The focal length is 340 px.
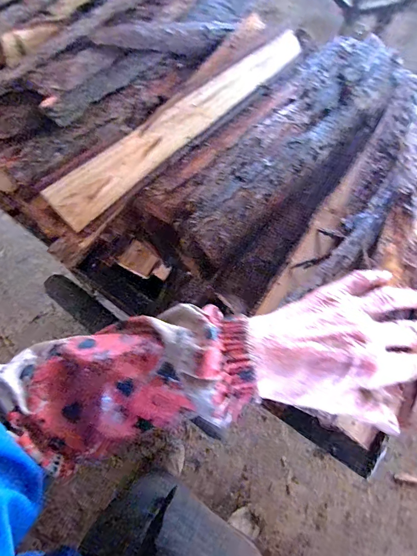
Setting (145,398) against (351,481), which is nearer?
(145,398)

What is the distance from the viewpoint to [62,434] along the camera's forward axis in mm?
254

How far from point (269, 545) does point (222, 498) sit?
208 millimetres

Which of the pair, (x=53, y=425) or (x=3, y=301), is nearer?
(x=53, y=425)

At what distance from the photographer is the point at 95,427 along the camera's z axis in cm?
25.8

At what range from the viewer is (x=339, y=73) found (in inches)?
22.48

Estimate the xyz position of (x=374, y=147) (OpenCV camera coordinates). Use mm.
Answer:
(242, -190, 500)

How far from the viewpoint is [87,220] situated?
0.45 m

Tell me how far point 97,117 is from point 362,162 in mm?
378

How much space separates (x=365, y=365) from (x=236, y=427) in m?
1.19

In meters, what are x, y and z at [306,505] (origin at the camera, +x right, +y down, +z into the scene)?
(0.347, 0.807, 1.219)

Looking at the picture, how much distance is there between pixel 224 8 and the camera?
59.6cm

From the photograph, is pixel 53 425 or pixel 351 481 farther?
pixel 351 481

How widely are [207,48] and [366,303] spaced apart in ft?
1.59

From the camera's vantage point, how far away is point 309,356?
0.24 metres

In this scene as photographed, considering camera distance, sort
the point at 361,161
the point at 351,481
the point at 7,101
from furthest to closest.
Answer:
1. the point at 351,481
2. the point at 361,161
3. the point at 7,101

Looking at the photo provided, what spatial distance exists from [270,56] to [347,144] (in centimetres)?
19.9

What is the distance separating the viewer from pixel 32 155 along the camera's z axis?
0.44 metres

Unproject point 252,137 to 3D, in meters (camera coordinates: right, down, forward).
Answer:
(0.062, -0.198, 0.484)

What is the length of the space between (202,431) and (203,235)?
109.5cm

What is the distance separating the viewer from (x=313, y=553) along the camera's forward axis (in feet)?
3.80

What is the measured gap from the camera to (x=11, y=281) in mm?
1566

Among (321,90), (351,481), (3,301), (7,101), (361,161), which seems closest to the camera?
(7,101)
